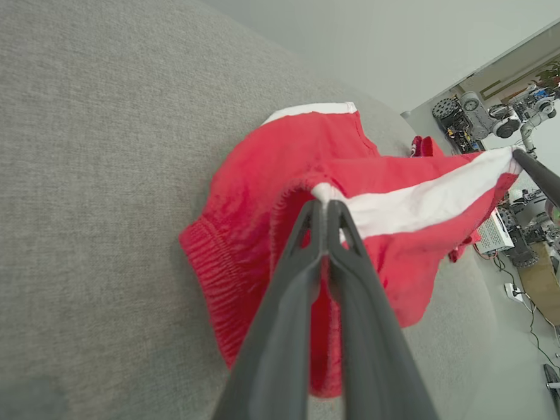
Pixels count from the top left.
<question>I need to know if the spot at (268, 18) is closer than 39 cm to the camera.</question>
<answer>No.</answer>
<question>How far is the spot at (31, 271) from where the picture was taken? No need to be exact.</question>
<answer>13 cm.</answer>
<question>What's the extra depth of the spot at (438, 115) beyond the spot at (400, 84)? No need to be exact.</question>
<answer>152 cm.</answer>
